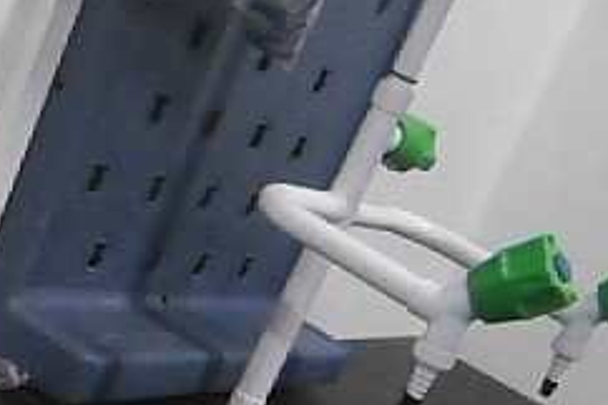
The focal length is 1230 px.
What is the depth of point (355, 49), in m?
1.011
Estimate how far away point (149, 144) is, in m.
0.850
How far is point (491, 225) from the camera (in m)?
1.492
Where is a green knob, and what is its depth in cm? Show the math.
Position in the image: (523, 280)
Opposite edges: (471, 295), (568, 267)
Size in the image = √((568 − 471)² + (295 − 267)²) = 101 px
Physical size ≈ 5.3 cm
Depth = focal length × physical size ÷ size in the image = 1230 × 5.3 ÷ 101 = 64.5 cm
